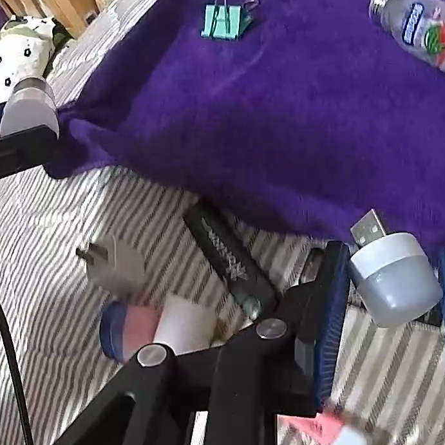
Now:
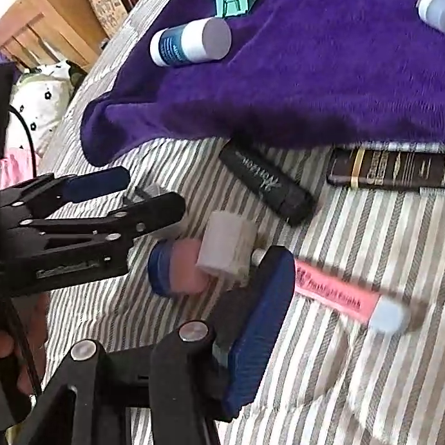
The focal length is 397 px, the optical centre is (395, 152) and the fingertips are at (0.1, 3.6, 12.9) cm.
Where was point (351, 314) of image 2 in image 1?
[310, 434]
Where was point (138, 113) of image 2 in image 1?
[103, 139]
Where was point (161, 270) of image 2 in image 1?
[114, 332]
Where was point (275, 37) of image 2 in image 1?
[263, 77]
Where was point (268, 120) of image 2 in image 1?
[241, 191]
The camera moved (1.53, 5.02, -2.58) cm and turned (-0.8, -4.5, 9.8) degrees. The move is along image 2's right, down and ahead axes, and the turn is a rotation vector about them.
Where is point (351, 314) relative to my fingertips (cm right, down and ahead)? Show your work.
In image 1: (310, 434)
Lens distortion: too large to triangulate
Depth ≈ 16.3 cm
Right of the camera ≈ -1.9 cm
Down from the camera ≈ 7.1 cm
From the fingertips = (right, down, depth) − fingertips = (-1.9, 7.1, 16.3) − (0.1, 3.6, 12.9) = (-2.0, 3.5, 3.4) cm
Is that point where the fingertips would close? no
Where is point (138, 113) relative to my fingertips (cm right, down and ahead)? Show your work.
In image 1: (103, 139)
Lens distortion: too large to triangulate
Depth ≈ 25.4 cm
Right of the camera ≈ -19.4 cm
Down from the camera ≈ -3.0 cm
From the fingertips = (right, down, depth) − fingertips = (-19.4, -3.0, 25.4) − (0.1, 3.6, 12.9) = (-19.5, -6.6, 12.5) cm
Is that point where the fingertips would close? no
